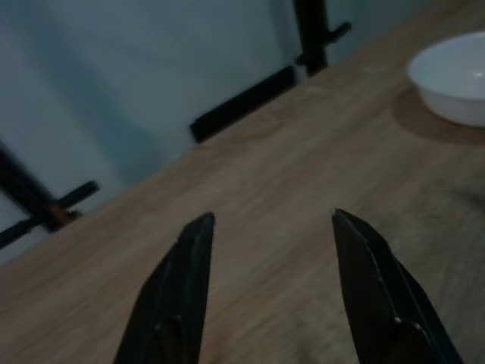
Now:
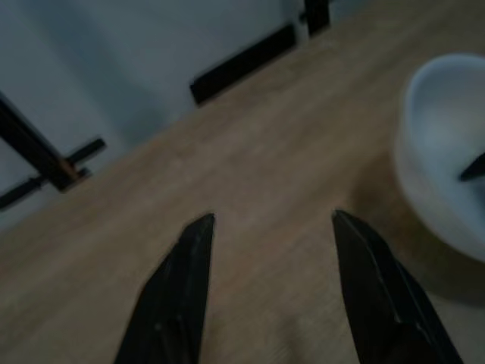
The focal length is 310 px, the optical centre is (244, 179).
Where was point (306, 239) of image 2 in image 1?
[267, 317]
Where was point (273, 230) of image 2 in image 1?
[233, 304]
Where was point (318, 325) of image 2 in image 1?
out of view
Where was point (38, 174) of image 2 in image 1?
[28, 217]
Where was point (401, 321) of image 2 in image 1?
on the gripper
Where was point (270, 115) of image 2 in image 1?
[247, 166]
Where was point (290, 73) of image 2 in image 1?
[273, 120]
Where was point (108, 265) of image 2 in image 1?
[54, 339]
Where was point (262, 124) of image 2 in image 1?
[238, 176]
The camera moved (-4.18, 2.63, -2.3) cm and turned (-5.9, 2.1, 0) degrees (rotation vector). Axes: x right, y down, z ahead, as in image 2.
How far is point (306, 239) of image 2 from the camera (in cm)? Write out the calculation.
Match in image 1: (267, 317)
Lens distortion: small
Without the rotation = (267, 317) rotated by (5.9, -2.1, 0) degrees = (255, 280)
Shift in x = 255 - 306 = -51 px
Pixels from centre = 255 - 244 = 11 px
Depth = (focal length × move right - pixels from centre × move ahead) / shift = (310 × (-4.18) - 11 × (-2.3)) / (-51) = (-1295.8 - (-25.3)) / (-51) = -1270.5 / (-51) = 24.9 cm
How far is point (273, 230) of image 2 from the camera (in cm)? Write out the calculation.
Match in image 1: (233, 304)
Lens distortion: small
Without the rotation = (233, 304) rotated by (5.9, -2.1, 0) degrees = (222, 268)
Shift in x = 222 - 273 = -51 px
Pixels from centre = 222 - 244 = -22 px
Depth = (focal length × move right - pixels from centre × move ahead) / shift = (310 × (-4.18) - (-22) × (-2.3)) / (-51) = (-1295.8 - 50.6) / (-51) = -1346.4 / (-51) = 26.4 cm
